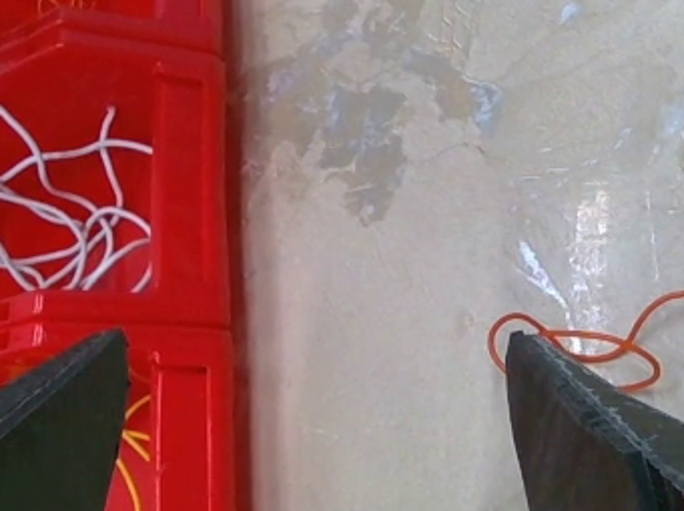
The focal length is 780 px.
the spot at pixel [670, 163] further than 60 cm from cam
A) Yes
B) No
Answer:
B
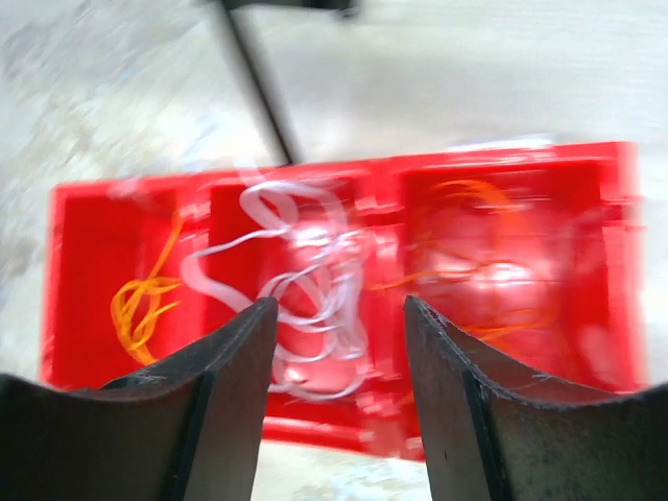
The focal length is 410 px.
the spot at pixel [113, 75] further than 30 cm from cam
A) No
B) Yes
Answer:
B
